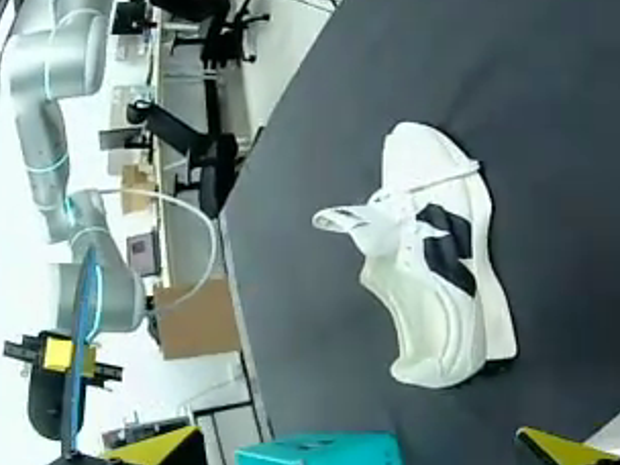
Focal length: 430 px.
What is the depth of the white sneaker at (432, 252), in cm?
43.9
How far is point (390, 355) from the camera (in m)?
0.600
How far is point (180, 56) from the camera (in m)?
3.935
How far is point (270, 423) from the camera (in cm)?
108.2
